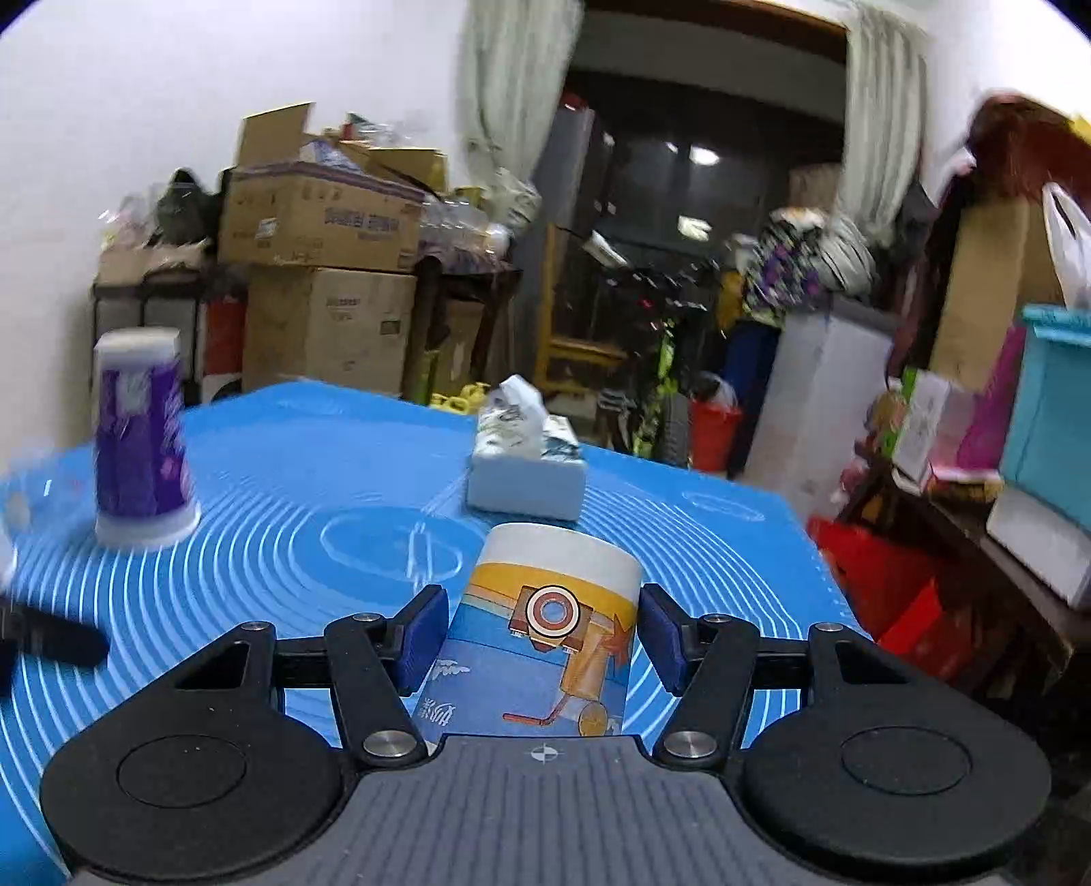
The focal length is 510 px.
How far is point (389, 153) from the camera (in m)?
1.194
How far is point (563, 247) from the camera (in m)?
2.194
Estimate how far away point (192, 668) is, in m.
0.068
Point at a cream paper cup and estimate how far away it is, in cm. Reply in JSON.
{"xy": [536, 650], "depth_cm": 10.8}
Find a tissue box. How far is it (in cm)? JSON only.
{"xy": [505, 481], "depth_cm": 38.3}
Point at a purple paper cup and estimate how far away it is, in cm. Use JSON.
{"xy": [149, 509], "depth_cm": 23.7}
